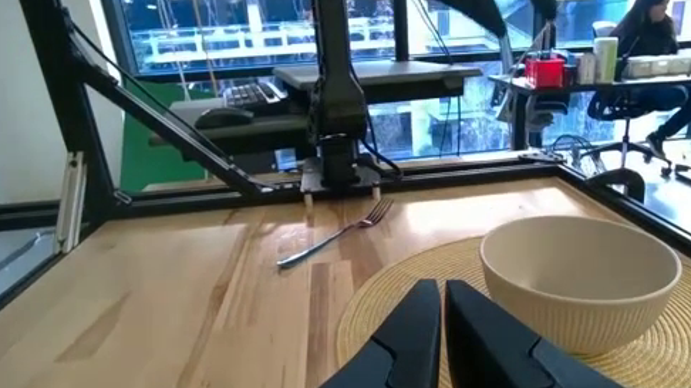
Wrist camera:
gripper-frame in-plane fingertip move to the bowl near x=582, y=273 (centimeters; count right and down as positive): [15.3, 13.9]
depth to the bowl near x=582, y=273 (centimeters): 42.0
